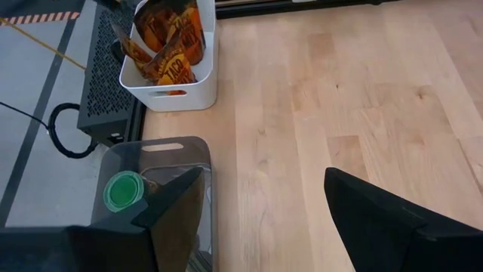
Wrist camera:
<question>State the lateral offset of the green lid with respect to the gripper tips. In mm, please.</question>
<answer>From here, 137 mm to the left.</answer>
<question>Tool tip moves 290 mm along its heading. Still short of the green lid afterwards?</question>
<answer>no</answer>
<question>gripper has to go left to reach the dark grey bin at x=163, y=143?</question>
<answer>yes</answer>
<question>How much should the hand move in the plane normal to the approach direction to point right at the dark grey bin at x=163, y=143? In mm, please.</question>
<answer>It's 115 mm to the left and 59 mm down in the gripper's frame.</answer>
